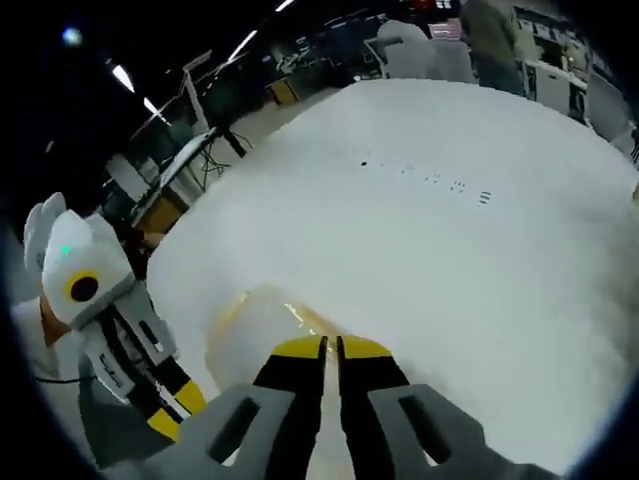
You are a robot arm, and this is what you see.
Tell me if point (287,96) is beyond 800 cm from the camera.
No.
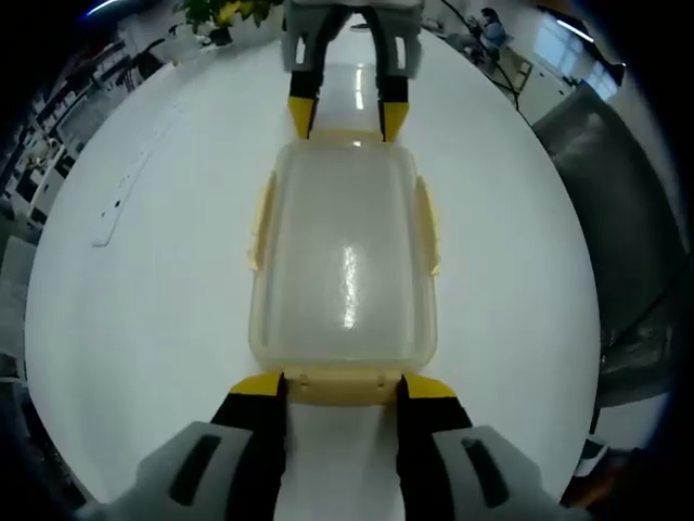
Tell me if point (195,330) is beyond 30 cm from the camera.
No.
